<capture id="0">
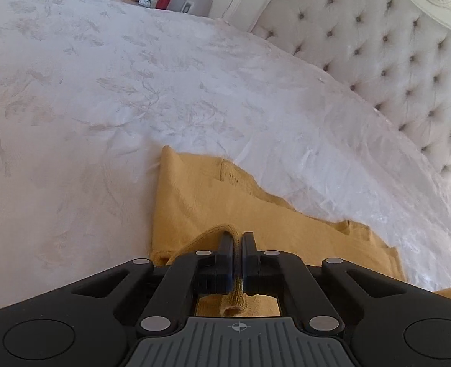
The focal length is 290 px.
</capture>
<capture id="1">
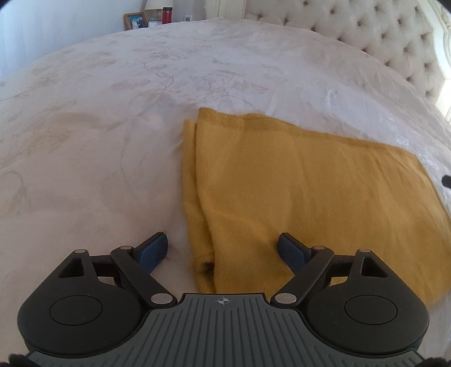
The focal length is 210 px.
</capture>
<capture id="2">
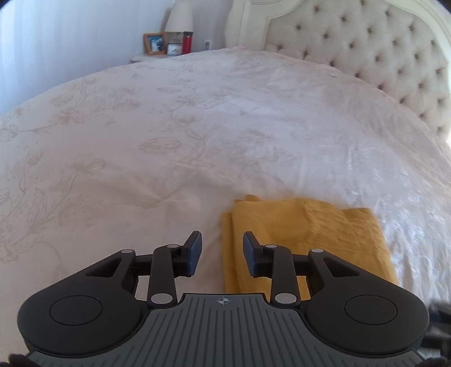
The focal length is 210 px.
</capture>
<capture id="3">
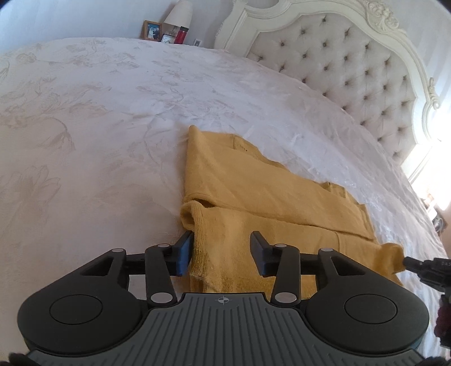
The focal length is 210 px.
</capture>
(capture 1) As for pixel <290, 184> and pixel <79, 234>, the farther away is pixel <290, 184>.
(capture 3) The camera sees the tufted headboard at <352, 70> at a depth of 0.920 m.
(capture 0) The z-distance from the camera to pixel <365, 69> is 1.092 m.
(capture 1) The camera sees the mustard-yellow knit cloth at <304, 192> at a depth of 0.161 m.
